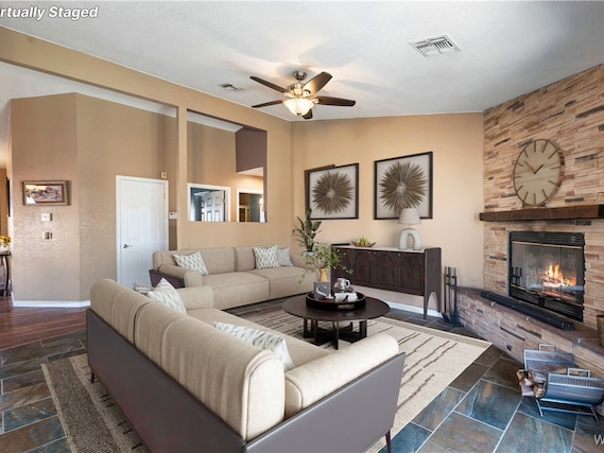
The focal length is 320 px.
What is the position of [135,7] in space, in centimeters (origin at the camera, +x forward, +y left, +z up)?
(284, 144, 189)

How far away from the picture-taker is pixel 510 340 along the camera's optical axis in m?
3.04

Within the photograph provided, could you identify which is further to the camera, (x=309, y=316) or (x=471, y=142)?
(x=471, y=142)

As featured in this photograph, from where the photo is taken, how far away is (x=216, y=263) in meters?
5.08

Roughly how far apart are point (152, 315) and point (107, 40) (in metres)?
3.29

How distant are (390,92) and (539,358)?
129 inches

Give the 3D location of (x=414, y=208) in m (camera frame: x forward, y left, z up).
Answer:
(4.70, -1.68, 0.27)

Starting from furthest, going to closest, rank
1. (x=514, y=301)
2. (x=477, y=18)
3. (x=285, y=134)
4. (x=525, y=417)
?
(x=285, y=134) → (x=514, y=301) → (x=477, y=18) → (x=525, y=417)

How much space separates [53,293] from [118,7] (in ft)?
13.9

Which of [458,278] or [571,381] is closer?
[571,381]

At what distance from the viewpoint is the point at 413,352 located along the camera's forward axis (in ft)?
10.2

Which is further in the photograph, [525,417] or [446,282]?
[446,282]

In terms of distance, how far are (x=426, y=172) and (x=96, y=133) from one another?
514 cm

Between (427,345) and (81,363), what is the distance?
3.28m

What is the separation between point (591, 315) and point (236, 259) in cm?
448

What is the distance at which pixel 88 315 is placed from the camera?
2452 mm

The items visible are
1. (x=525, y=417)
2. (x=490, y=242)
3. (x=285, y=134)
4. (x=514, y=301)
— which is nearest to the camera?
(x=525, y=417)

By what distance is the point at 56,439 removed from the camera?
193 cm

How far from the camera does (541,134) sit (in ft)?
10.6

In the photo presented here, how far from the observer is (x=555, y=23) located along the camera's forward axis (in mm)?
2384

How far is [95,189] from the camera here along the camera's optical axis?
17.0ft

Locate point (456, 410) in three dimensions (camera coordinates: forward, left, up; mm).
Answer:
(2162, -1065, -1259)

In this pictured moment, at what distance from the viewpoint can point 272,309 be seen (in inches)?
182
